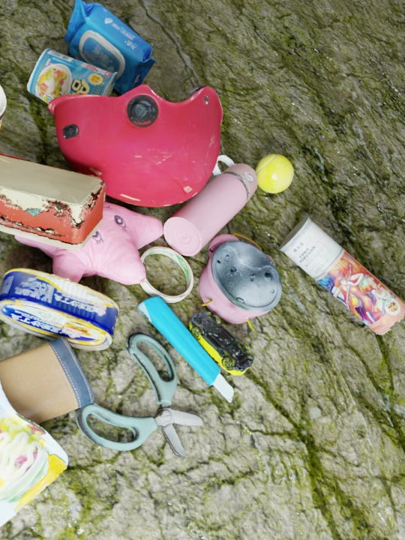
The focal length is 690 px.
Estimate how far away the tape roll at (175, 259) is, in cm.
97.5
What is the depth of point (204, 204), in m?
1.02
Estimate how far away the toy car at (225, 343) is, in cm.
94.5
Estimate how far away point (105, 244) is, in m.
0.87
